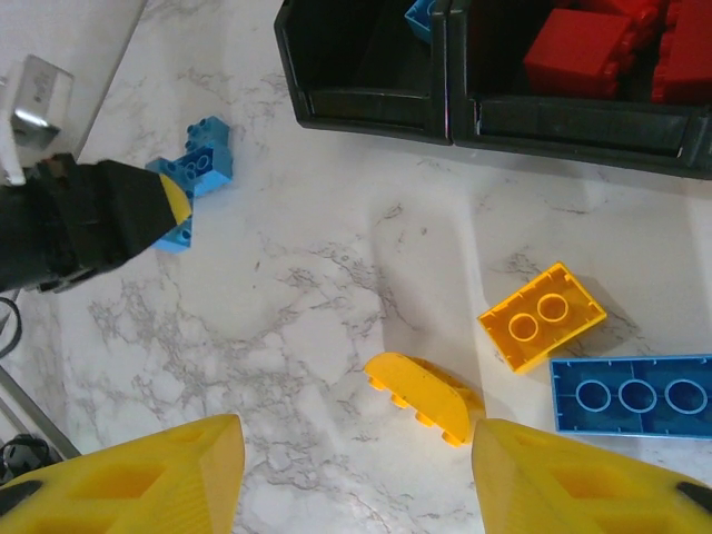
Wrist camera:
Q1. Answer false or true: the upturned blue lego near <629, 394> is to the right of the curved yellow lego near <424, 394>.
A1. true

Q2. Taking error as where the robot ended minus where it should be, in image x increasing rightward: if it should be at the curved yellow lego near <424, 394> but ended at the upturned blue lego near <629, 394>, is the error negative or positive?
A2. positive

